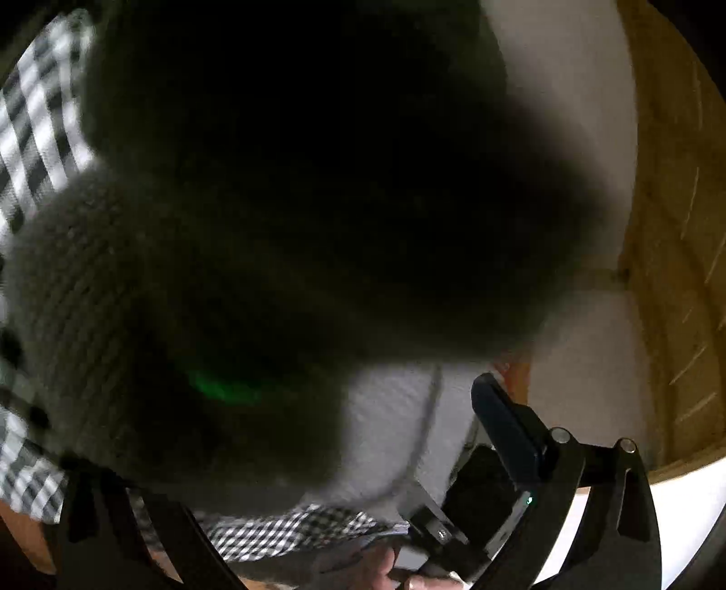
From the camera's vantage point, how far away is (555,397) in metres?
0.979

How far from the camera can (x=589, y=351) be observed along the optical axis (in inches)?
38.99

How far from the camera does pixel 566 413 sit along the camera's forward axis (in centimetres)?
89.3

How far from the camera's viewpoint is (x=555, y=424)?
35.34 inches

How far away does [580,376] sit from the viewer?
954mm
